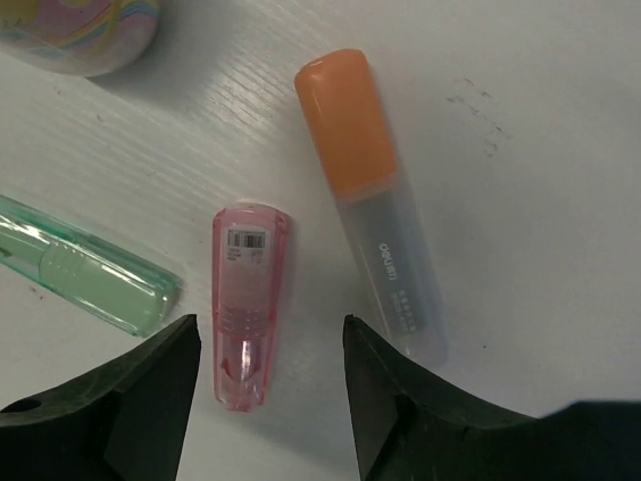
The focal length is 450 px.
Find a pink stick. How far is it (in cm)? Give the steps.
Location: (246, 305)
Edges: (213, 307), (277, 307)
Apparent span = 277 - 213 = 64 px
True span: about 2.5 cm
Depth = focal length * true span / apparent span = 450 * 2.5 / 64 = 17.6 cm
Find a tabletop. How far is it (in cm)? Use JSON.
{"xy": [527, 205], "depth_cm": 16.1}
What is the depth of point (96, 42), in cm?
11.9
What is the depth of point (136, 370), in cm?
9.6
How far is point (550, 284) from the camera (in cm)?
17.0
